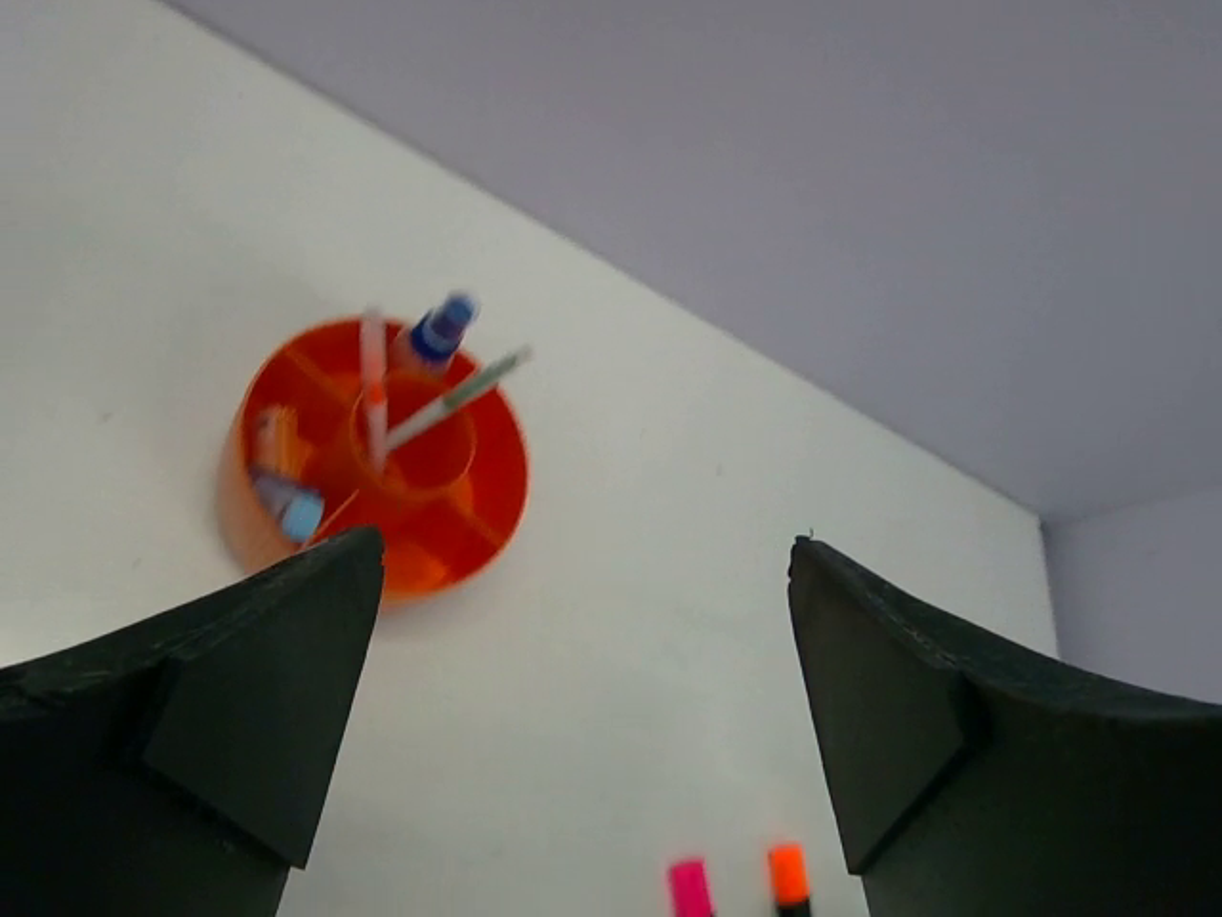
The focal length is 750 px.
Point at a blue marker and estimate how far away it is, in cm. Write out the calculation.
Pixel: (442, 329)
Opposite edges: (424, 317), (453, 355)
Size in pixels = √((453 − 424)² + (355 − 317)²) = 48 px
Physical size ≈ 2.3 cm
Depth = focal length × physical size / size in pixels = 750 × 2.3 / 48 = 35.9 cm
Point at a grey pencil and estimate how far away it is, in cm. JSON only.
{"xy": [459, 388], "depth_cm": 36.4}
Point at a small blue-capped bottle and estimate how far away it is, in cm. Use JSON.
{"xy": [293, 509], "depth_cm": 34.1}
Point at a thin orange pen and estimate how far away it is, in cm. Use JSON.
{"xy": [375, 383], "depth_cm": 34.0}
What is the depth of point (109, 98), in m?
0.45
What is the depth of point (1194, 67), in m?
0.45
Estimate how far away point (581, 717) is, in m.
0.49
